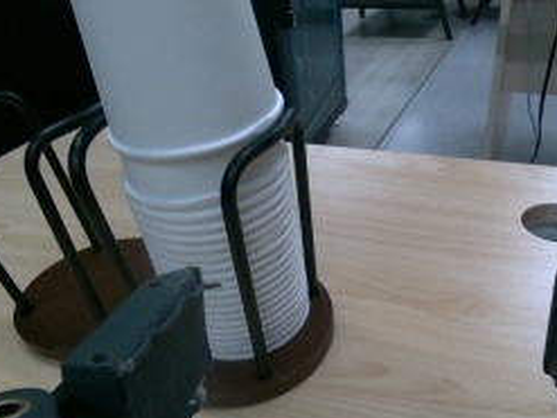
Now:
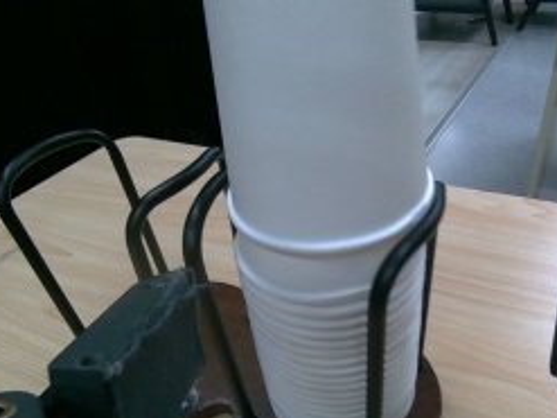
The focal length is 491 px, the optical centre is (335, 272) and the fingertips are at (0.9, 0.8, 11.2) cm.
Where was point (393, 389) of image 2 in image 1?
[274, 299]
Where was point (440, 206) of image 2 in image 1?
[285, 124]
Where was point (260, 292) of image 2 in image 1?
[139, 206]
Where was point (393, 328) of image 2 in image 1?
[258, 233]
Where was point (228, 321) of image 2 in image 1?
[132, 263]
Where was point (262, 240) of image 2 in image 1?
[131, 153]
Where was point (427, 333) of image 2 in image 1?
[324, 261]
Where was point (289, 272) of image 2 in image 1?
[157, 181]
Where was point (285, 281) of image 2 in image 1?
[155, 190]
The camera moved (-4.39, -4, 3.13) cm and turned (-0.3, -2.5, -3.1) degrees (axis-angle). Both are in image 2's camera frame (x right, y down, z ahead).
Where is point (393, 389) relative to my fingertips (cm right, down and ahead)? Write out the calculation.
In image 1: (274, 299)
Lens distortion: small
With the camera's turn undone = (274, 299) rotated by (0.3, 2.5, 3.1) degrees = (294, 294)
Shift in x = 294 − 393 = -99 px
Pixels from centre = 294 − 335 = -41 px
Depth = (focal length × move right − pixels from centre × move ahead) / shift = (491 × (-4.39) − (-41) × 3.13) / (-99) = (-2155.49 − (-128.33)) / (-99) = -2027.16 / (-99) = 20.5 cm
Right of the camera = (x − centre x) × depth / focal length = (393 − 335) × 20.5 / 491 = 2.4 cm
Down from the camera = (y − centre y) × depth / focal length = (389 − 272) × 20.5 / 491 = 4.9 cm
From the fingertips = (right, down, depth) − fingertips = (2.4, 4.9, 20.5) − (0.9, 0.8, 11.2) = (1.5, 4.1, 9.3) cm
Would the fingertips close on that exact spot? no
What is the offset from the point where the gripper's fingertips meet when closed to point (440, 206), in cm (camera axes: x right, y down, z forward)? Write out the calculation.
In image 1: (285, 124)
Lens distortion: small
With the camera's turn undone = (285, 124) rotated by (0.3, 2.5, 3.1) degrees = (315, 120)
Shift in x = 315 − 440 = -125 px
Pixels from centre = 315 − 335 = -20 px
Depth = (focal length × move right − pixels from centre × move ahead) / shift = (491 × (-4.39) − (-20) × 3.13) / (-125) = (-2155.49 − (-62.6)) / (-125) = -2092.89 / (-125) = 16.7 cm
Right of the camera = (x − centre x) × depth / focal length = (440 − 335) × 16.7 / 491 = 3.6 cm
Down from the camera = (y − centre y) × depth / focal length = (206 − 272) × 16.7 / 491 = -2.2 cm
From the fingertips = (right, down, depth) − fingertips = (3.6, -2.2, 16.7) − (0.9, 0.8, 11.2) = (2.7, -3.0, 5.5) cm
Would the fingertips close on that exact spot? no
